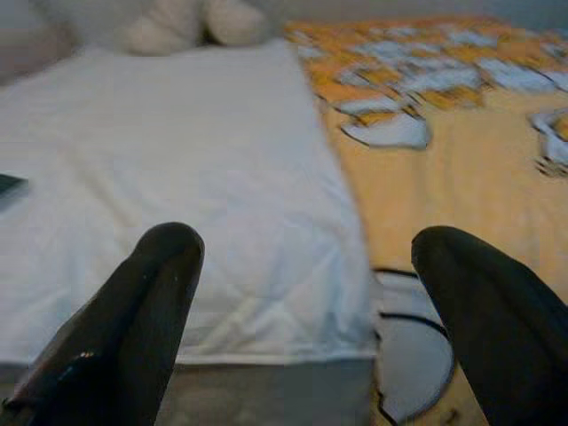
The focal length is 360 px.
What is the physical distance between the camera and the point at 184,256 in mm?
89

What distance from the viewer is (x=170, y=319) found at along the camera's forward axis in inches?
3.18

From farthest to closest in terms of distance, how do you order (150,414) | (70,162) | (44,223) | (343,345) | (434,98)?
1. (434,98)
2. (70,162)
3. (44,223)
4. (343,345)
5. (150,414)

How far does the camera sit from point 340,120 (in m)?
0.580

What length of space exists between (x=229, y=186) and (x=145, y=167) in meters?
0.141

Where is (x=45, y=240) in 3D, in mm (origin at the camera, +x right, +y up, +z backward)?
(-261, -28, -390)

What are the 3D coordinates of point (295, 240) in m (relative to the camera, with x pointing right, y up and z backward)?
(0.009, -0.028, -0.375)

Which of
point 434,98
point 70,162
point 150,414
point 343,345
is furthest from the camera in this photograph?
point 434,98

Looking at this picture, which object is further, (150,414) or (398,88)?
(398,88)

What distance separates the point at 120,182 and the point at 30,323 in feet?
0.669

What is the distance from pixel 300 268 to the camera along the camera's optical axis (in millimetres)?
355

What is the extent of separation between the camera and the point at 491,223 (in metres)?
0.360

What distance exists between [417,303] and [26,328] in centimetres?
35.5

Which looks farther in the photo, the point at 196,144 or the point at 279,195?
the point at 196,144

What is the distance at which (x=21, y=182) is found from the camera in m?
0.483

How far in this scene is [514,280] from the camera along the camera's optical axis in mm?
71

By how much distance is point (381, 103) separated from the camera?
2.040ft

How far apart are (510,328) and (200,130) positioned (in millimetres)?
594

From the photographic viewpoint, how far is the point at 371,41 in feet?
3.542

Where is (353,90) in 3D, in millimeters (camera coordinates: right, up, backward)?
(127, 238, -697)

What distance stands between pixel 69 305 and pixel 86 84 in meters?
0.730

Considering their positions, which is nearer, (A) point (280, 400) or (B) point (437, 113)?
(A) point (280, 400)

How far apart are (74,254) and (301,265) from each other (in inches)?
9.21
